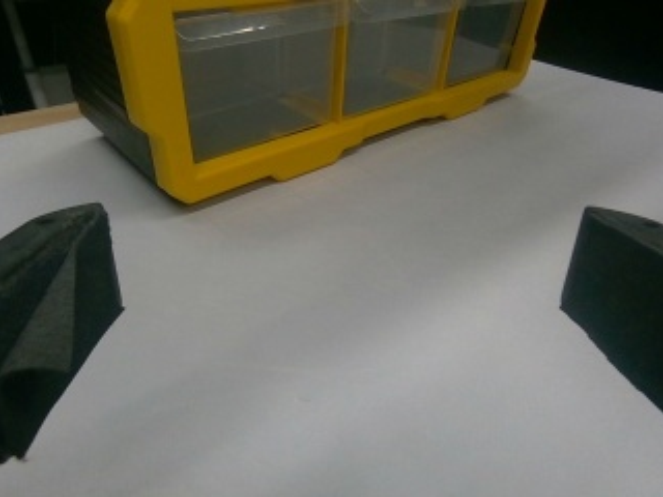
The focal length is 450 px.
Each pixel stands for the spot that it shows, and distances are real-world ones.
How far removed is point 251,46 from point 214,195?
0.093 metres

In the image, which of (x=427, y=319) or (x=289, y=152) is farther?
(x=289, y=152)

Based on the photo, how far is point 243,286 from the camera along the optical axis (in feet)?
0.735

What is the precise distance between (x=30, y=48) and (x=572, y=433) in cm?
164.1

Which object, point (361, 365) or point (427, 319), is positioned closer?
point (361, 365)

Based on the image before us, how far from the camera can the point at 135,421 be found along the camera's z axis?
0.532 feet

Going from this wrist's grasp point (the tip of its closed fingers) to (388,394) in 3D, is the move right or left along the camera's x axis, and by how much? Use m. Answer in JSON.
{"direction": "right", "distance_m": 0.021}

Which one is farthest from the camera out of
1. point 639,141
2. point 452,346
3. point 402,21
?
point 639,141

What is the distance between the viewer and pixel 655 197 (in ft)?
1.054

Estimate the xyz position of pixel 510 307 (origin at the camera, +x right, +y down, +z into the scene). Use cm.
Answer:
(8.8, 2.9, 22.3)

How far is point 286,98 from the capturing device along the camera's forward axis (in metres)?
0.291

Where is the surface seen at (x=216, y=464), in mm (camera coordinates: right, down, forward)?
(-39, 74, 152)

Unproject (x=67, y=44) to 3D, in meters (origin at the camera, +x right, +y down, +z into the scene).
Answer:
(-0.177, -0.137, 0.294)

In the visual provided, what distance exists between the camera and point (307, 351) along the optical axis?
0.637ft

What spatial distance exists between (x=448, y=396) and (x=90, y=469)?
133 mm

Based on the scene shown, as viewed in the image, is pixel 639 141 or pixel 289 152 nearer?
pixel 289 152

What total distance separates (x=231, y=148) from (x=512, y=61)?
330 mm

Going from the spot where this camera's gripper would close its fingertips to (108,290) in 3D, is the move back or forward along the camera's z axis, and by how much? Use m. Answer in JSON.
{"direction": "back", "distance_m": 0.023}

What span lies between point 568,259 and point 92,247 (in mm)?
252

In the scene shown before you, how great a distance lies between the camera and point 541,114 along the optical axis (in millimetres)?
439

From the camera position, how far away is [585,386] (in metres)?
0.188

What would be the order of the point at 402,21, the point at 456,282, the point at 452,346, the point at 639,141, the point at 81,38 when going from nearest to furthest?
the point at 452,346 < the point at 456,282 < the point at 81,38 < the point at 402,21 < the point at 639,141

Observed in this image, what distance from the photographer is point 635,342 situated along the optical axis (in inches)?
3.11

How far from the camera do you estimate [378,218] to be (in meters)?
0.281

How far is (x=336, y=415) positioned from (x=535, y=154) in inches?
11.53

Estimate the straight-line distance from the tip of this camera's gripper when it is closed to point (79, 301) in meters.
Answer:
0.057

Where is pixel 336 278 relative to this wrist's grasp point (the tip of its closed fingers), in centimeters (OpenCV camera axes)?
(0.1, 2.0, 12.5)
